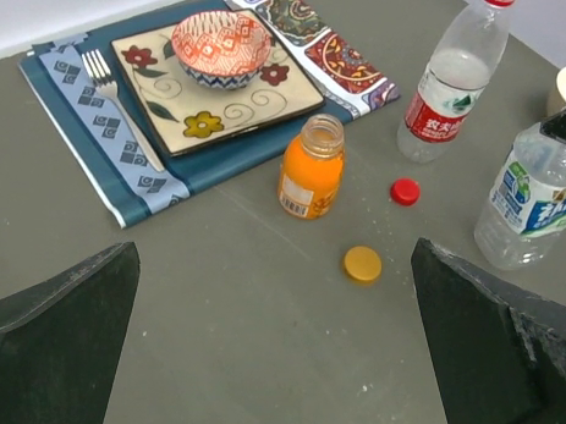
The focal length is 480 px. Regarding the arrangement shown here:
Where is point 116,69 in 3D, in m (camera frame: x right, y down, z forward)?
(-0.210, -0.181, 0.589)

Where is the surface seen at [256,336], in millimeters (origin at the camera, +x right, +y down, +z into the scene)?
(-25, 115, 447)

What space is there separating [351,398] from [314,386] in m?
0.03

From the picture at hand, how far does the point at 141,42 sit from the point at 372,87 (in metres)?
0.31

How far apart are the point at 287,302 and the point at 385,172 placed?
20.4 centimetres

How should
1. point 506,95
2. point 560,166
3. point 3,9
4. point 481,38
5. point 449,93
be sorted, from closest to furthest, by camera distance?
1. point 560,166
2. point 481,38
3. point 449,93
4. point 3,9
5. point 506,95

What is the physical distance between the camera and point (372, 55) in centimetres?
68.0

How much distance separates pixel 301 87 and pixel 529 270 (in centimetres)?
33.8

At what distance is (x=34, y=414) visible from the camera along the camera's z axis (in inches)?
3.54

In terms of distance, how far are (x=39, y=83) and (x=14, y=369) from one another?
58.0cm

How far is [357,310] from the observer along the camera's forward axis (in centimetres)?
47.3

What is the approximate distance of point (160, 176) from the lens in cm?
52.2

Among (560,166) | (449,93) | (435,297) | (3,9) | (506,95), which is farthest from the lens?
(506,95)

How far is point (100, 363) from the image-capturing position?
4.78 inches

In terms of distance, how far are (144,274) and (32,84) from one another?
0.971 feet

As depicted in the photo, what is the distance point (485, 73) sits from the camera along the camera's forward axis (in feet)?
1.53

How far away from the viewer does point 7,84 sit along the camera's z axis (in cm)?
56.7

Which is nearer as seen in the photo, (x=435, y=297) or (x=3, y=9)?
(x=435, y=297)

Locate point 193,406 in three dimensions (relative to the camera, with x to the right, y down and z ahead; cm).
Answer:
(-7.6, 16.5, 40.9)

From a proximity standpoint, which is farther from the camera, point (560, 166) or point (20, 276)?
point (20, 276)

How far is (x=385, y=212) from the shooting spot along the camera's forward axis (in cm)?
53.9

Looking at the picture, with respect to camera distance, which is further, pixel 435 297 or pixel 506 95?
pixel 506 95

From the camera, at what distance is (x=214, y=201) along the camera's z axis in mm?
518
